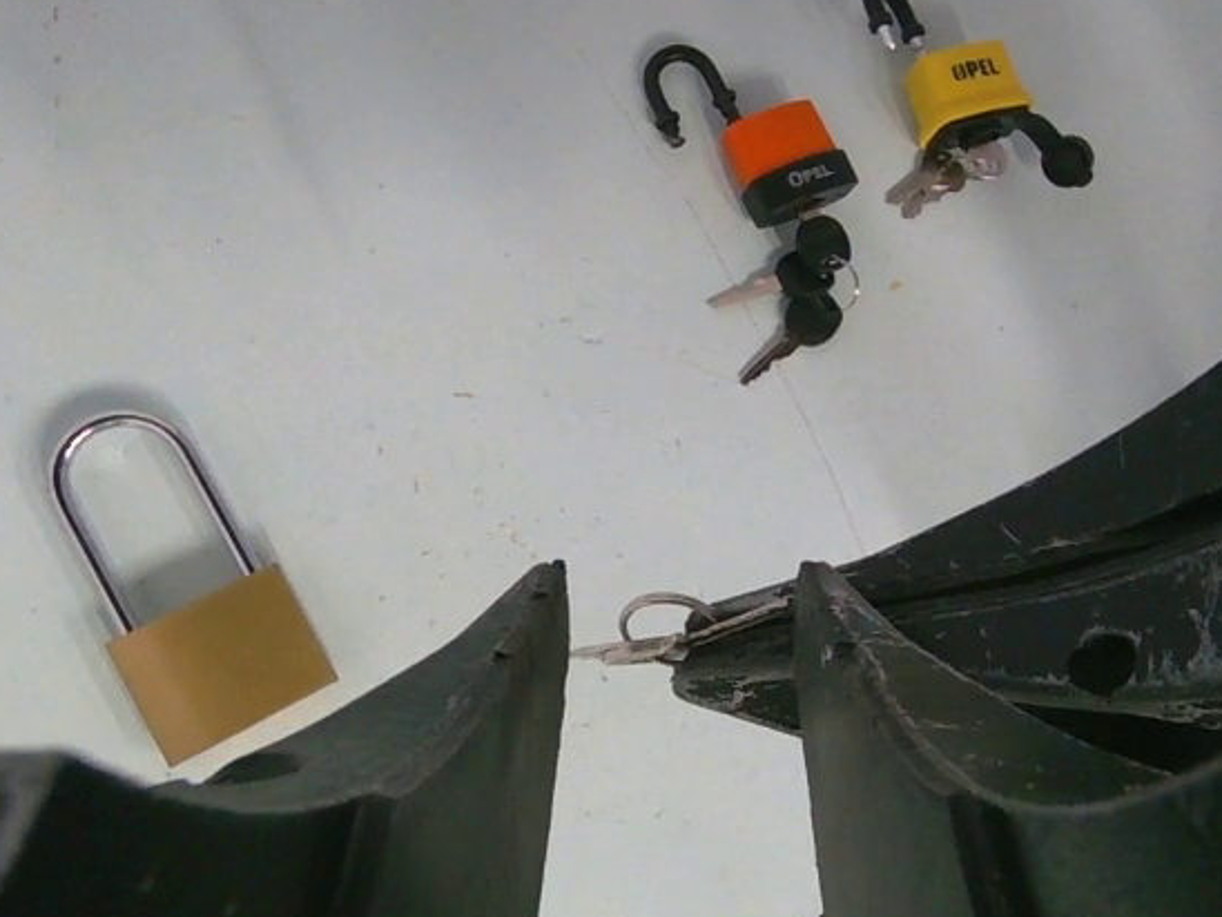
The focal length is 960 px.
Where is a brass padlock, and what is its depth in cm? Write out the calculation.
Position in the image: (226, 659)
Edge pixels: (93, 419), (253, 723)
Apparent size = √((253 - 93)² + (723 - 419)²) = 344 px
Real size ≈ 11.5 cm
Distance = focal length × real size / apparent size = 960 × 11.5 / 344 = 32.1 cm
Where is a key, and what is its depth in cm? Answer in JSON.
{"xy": [810, 313], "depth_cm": 39.8}
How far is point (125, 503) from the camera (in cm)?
31.9
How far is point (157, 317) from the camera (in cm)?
32.8
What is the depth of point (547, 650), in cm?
12.3
